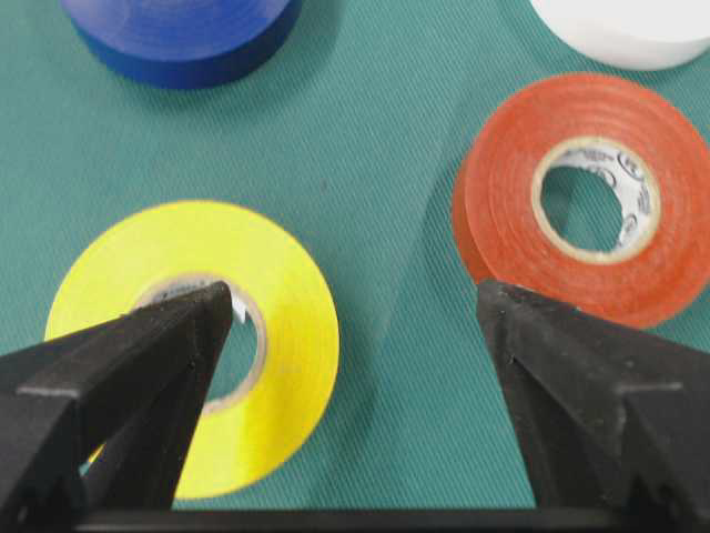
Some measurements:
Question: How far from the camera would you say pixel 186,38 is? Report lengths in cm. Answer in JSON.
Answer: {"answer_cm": 20.0}

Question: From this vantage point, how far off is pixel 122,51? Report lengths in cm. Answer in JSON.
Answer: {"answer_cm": 19.9}

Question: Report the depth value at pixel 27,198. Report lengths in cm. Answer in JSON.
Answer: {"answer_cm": 20.7}

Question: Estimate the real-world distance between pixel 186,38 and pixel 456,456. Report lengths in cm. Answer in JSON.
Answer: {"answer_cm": 13.8}

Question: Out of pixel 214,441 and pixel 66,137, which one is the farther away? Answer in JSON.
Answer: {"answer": "pixel 66,137"}

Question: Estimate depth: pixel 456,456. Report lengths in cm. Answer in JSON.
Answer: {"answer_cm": 20.0}

